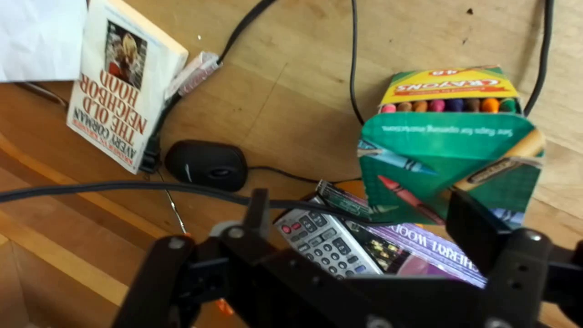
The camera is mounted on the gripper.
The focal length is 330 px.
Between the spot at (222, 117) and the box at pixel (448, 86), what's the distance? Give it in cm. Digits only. 22.7
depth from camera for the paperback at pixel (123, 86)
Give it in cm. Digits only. 36.0
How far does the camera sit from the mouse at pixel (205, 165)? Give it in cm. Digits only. 35.9
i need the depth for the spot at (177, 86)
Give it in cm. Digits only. 32.4
